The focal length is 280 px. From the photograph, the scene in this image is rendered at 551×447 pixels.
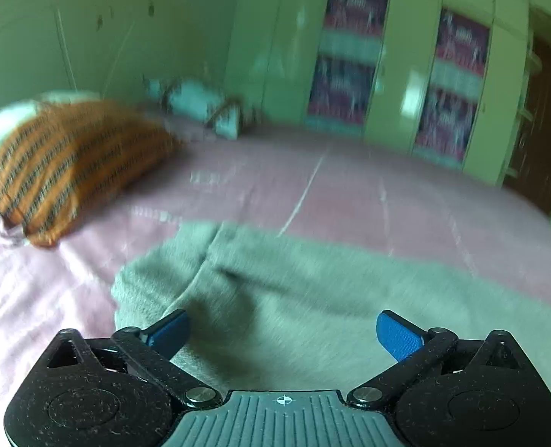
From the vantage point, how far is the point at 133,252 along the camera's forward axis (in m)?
0.267

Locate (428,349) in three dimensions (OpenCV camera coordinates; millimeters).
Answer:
(49, 40, 75)

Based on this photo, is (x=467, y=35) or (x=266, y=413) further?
(x=467, y=35)

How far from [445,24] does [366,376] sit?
2.055 meters

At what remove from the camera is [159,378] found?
0.208 feet

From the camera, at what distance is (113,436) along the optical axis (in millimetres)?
37

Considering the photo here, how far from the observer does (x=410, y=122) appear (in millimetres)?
1647

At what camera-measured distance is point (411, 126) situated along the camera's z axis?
165.5cm

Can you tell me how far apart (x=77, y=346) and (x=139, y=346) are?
2.2 cm

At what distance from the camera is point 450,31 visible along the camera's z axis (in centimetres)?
124.5

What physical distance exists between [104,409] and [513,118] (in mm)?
2024

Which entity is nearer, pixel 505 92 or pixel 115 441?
pixel 115 441

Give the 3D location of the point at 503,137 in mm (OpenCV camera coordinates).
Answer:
(1414, -564, 1279)

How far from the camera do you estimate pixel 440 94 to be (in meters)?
1.465

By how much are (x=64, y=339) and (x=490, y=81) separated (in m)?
2.044

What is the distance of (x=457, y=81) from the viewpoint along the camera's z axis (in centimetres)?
135.9
